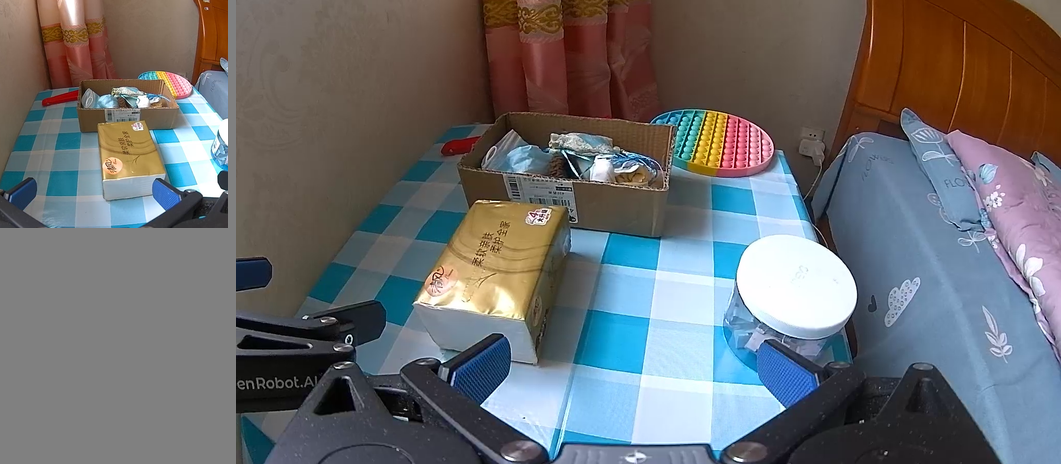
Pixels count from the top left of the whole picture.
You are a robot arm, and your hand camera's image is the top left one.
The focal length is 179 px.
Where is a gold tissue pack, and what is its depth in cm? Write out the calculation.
Position in the image: (129, 158)
Edge pixels: (100, 162), (160, 157)
Apparent size = √((160 - 100)² + (162 - 157)²) = 60 px
True size ≈ 9.5 cm
Distance from the camera = focal length × true size / apparent size = 179 × 9.5 / 60 = 28.3 cm
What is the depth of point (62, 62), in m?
0.660
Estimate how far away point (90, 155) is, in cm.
36.3
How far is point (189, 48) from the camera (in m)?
1.061
